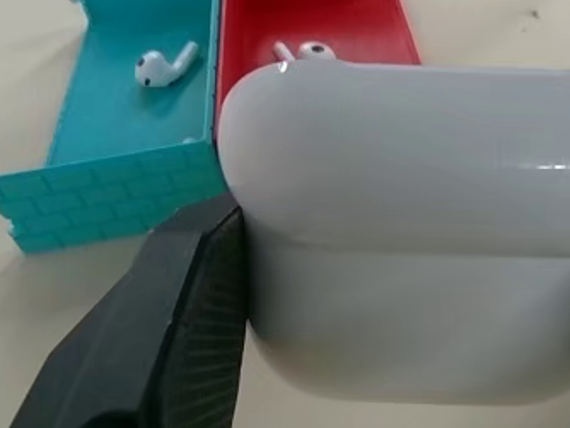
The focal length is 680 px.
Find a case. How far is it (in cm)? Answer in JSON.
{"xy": [449, 152], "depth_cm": 7.6}
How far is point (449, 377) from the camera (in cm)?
8.9
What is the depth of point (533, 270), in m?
0.09
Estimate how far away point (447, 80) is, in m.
0.08
